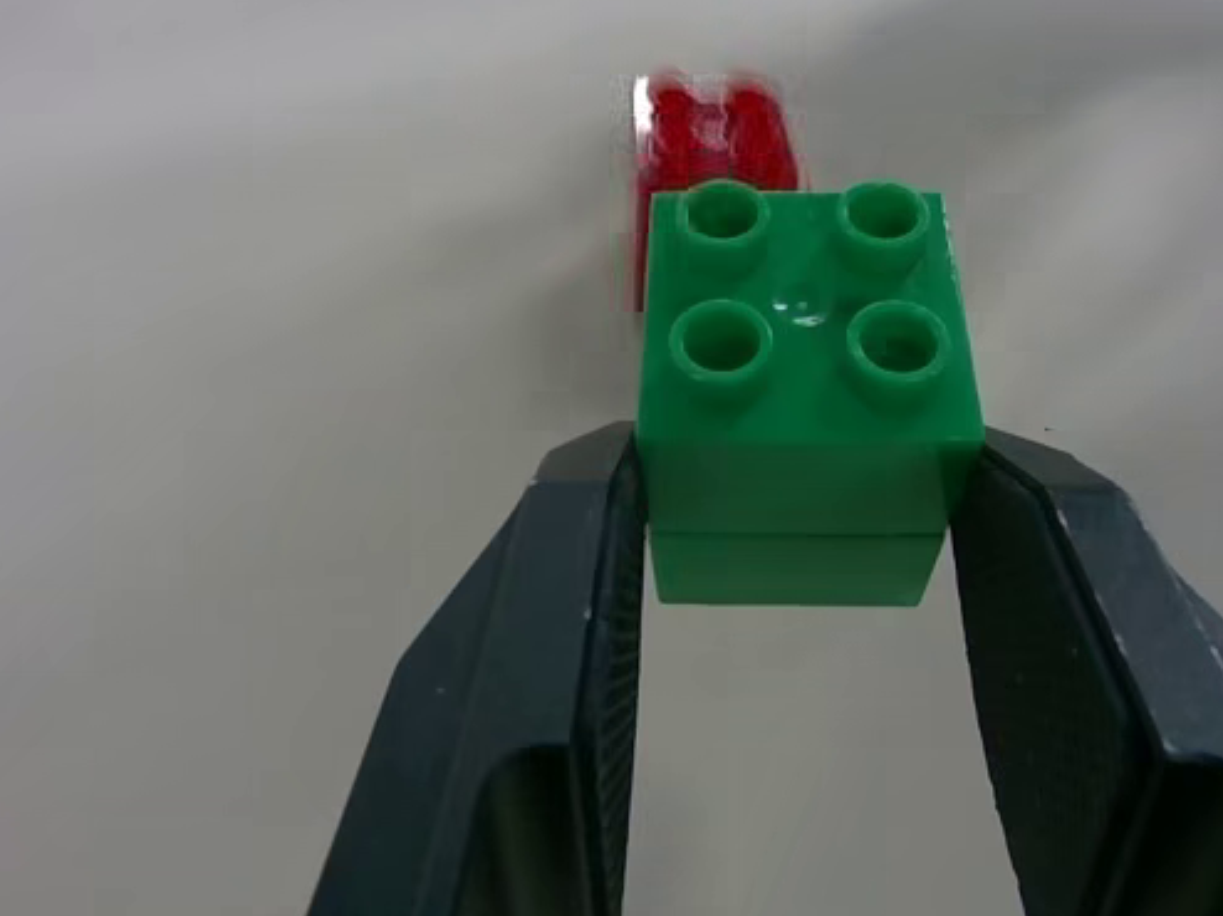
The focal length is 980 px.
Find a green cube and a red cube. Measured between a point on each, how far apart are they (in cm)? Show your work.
Green cube: pixel (803, 389), depth ≈ 9.4 cm
Red cube: pixel (709, 144), depth ≈ 21.1 cm
Offset in the image plane ≈ 5.5 cm
Depth offset = 21.1 - 9.4 = 11.7 cm
Total distance = √(offset in the image plane² + depth offset²) = √(5.5² + 11.7²) = 12.9 cm
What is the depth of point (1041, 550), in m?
0.07
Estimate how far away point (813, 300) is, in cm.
10.0
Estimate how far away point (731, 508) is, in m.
0.10
